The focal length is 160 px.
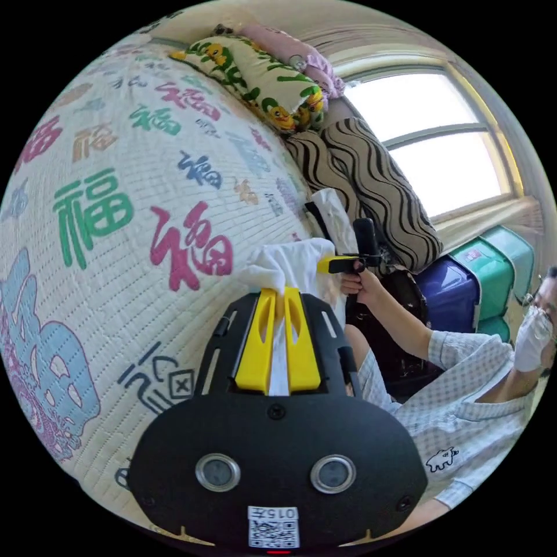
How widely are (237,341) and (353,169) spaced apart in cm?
96.7

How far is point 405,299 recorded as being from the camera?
0.63 meters

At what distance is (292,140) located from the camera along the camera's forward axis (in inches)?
26.60

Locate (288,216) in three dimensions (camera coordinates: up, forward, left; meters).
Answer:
(0.177, 0.404, -0.020)

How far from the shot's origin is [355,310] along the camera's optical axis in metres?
0.75

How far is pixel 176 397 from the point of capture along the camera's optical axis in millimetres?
111

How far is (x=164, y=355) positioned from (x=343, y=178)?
96.5 cm

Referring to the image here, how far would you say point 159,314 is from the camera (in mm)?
126

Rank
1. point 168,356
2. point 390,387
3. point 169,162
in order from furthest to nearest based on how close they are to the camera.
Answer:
point 390,387 → point 169,162 → point 168,356

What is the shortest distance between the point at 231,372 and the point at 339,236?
21.55 inches

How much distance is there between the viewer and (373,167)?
2.104 feet

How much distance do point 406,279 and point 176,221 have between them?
3.156ft

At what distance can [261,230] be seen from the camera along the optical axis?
0.29 meters

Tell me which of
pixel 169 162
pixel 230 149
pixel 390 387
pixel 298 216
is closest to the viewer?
pixel 169 162

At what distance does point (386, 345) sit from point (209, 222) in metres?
0.94

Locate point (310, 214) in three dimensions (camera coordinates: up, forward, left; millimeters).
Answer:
(236, 523, -101)

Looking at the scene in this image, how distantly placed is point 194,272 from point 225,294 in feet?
0.16

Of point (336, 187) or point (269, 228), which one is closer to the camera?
point (269, 228)

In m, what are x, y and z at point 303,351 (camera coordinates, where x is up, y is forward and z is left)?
(-0.032, 0.073, -0.011)

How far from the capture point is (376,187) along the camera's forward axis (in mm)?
680

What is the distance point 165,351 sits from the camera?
0.393 ft

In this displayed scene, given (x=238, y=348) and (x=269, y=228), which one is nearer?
(x=238, y=348)

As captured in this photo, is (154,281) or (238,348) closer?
(238,348)
